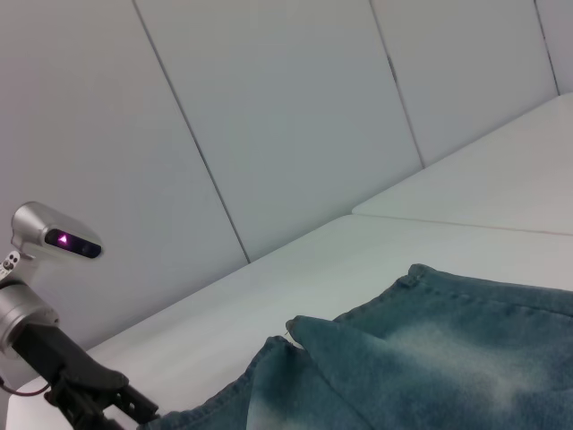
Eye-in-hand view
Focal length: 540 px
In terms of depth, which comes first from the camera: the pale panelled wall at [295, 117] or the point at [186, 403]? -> the point at [186, 403]
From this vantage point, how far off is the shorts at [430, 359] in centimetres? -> 41.6cm
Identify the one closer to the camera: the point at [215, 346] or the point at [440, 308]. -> the point at [440, 308]
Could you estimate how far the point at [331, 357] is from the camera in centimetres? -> 46.3cm
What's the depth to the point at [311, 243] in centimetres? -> 87.5cm
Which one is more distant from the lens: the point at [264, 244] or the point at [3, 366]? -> the point at [264, 244]
